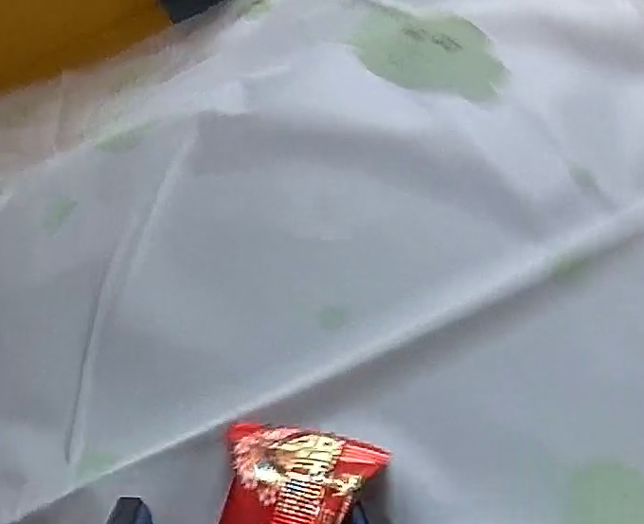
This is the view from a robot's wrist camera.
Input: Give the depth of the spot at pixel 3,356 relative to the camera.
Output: That's 15.8 cm.
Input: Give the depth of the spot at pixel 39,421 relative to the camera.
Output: That's 14.4 cm.
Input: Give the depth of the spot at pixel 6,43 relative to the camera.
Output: That's 58.2 cm.
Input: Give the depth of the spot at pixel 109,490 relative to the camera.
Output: That's 13.0 cm.
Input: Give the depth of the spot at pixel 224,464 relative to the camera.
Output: That's 13.0 cm.
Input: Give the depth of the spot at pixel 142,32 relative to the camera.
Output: That's 60.3 cm.
